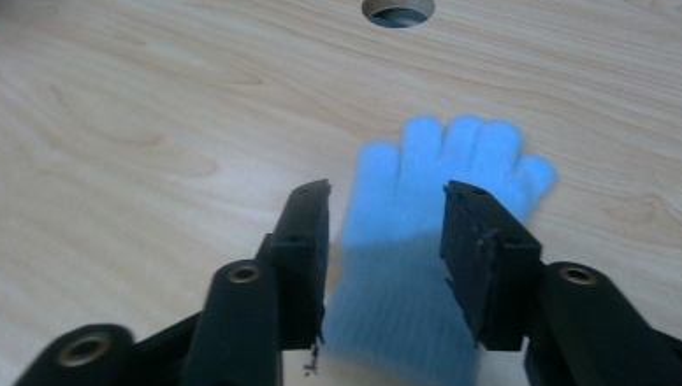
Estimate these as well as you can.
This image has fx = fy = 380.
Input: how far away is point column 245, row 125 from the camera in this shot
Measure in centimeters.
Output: approx. 21.2cm
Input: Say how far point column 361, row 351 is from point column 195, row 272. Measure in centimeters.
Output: approx. 8.6cm
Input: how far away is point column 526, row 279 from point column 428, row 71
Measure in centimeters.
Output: approx. 17.5cm
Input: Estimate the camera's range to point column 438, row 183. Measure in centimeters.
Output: approx. 16.9cm
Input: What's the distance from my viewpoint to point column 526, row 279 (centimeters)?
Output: approx. 7.1cm
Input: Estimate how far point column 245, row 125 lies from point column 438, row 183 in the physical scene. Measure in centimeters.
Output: approx. 11.0cm
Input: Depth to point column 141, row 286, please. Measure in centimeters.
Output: approx. 16.7cm
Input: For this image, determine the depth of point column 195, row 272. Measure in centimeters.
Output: approx. 16.8cm
